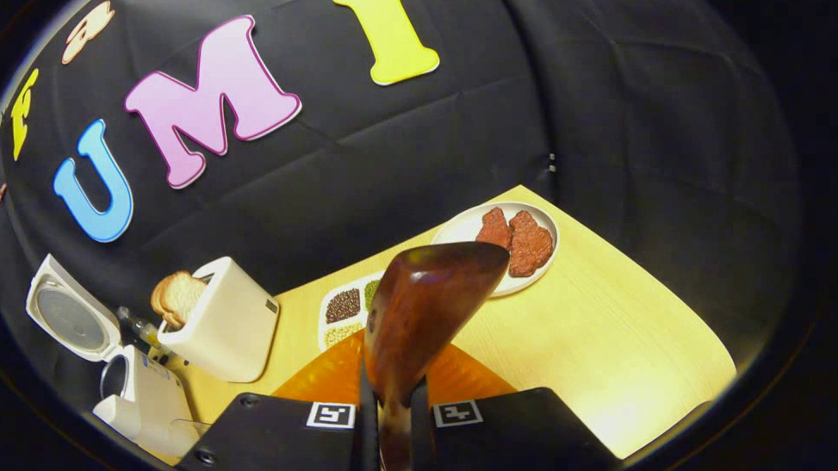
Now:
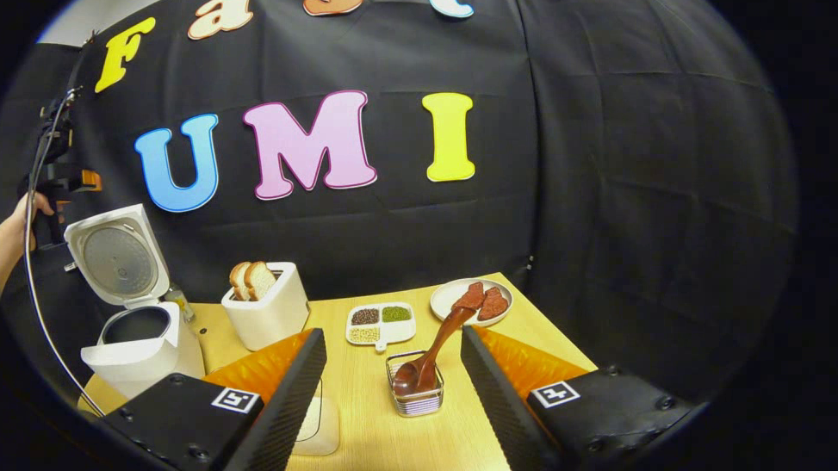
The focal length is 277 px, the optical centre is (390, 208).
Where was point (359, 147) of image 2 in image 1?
[263, 76]
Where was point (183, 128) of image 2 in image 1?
[80, 149]
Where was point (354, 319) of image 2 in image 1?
[329, 314]
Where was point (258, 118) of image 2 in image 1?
[139, 99]
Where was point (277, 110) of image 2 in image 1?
[155, 80]
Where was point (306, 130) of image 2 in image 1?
[192, 85]
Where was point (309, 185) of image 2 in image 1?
[221, 148]
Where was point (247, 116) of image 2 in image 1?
[128, 103]
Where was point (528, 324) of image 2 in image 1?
[596, 269]
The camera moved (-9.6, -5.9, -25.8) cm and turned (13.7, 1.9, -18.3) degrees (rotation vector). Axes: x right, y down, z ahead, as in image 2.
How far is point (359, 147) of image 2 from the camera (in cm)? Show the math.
Match in image 1: (263, 76)
Lens distortion: too large to triangulate
Depth by eye ≈ 78.6 cm
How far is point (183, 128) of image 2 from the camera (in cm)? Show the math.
Match in image 1: (80, 149)
Lens distortion: too large to triangulate
Depth by eye ≈ 63.7 cm
